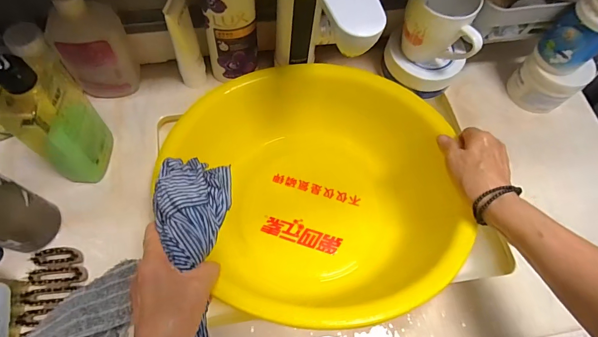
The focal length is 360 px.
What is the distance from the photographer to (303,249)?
0.501 m

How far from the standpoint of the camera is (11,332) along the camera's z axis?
0.390 metres

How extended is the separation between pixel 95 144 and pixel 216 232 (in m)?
0.221

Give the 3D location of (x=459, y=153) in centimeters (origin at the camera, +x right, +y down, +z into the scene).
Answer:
(17.9, -1.7, 41.0)

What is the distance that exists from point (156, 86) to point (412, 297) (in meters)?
0.464

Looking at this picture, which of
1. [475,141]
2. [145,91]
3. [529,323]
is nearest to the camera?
[475,141]

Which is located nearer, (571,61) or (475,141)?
(475,141)

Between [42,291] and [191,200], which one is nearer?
[191,200]

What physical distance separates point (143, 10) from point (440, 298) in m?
0.536

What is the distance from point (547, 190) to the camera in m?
0.525

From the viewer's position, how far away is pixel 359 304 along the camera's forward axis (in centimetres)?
39.5

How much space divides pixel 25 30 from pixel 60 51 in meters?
0.052

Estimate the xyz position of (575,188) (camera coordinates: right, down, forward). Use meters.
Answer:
(0.391, 0.028, 0.531)

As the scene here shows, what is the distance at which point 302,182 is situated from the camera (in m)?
0.557

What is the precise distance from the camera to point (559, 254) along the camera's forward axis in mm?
327

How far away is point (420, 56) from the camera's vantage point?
51.7 cm

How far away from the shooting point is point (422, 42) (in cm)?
48.6

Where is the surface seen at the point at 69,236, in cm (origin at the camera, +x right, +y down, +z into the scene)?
(-29.6, 8.7, 45.7)

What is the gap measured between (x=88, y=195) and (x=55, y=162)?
0.257ft

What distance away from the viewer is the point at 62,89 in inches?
14.79

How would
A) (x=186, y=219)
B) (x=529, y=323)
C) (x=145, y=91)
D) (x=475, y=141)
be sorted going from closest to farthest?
(x=186, y=219) < (x=475, y=141) < (x=529, y=323) < (x=145, y=91)

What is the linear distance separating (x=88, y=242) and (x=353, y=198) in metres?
0.369
